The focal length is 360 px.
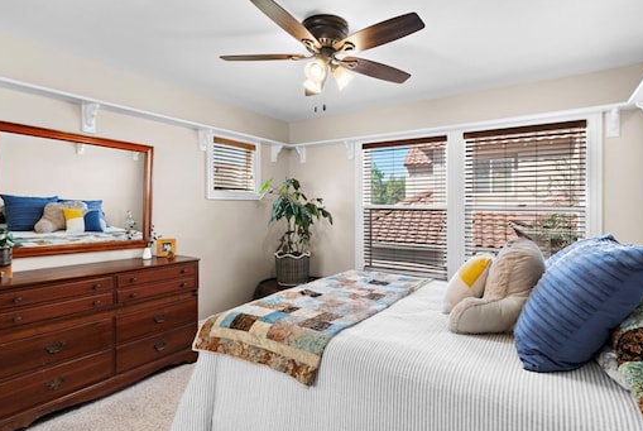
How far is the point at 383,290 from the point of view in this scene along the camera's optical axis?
233cm

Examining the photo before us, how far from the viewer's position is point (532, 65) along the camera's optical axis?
2666mm

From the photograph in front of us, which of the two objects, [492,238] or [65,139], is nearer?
[65,139]

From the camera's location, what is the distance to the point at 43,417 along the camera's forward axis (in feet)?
7.52

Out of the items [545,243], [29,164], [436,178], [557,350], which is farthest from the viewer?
[436,178]

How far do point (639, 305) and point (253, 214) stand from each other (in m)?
3.54

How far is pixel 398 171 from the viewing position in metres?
3.79

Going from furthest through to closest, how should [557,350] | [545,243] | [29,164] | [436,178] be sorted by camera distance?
1. [436,178]
2. [545,243]
3. [29,164]
4. [557,350]

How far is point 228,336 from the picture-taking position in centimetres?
176

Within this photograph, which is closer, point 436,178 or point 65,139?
point 65,139

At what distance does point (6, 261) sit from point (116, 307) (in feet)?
2.23

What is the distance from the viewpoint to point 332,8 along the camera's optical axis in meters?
1.94

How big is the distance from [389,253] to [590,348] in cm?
271

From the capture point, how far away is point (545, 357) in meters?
1.20

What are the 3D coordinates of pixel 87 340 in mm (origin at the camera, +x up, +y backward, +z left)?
(-814, -2411, 1523)

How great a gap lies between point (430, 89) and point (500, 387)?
279 centimetres

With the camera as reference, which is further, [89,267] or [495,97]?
[495,97]

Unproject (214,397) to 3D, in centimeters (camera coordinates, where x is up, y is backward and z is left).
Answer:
(-88, -178, 52)

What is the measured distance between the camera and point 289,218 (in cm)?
396

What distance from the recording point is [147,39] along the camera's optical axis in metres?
2.42

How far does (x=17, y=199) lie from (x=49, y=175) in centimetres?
25

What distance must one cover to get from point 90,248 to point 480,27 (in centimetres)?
316

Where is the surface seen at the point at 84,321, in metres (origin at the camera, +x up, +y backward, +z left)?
(-0.68, -2.39, 1.54)
